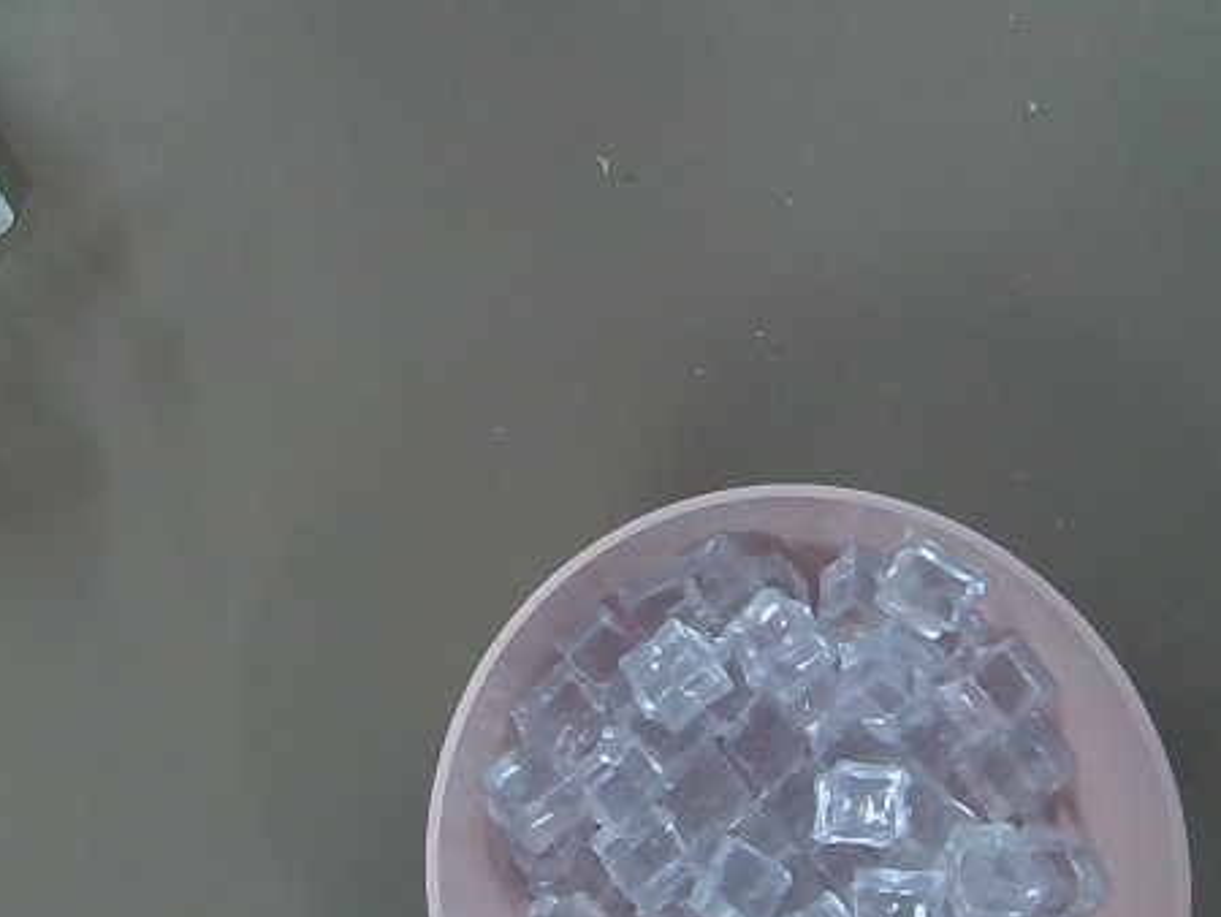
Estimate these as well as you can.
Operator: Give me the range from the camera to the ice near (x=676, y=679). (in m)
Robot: 0.37
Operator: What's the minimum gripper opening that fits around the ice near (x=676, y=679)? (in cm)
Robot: 3
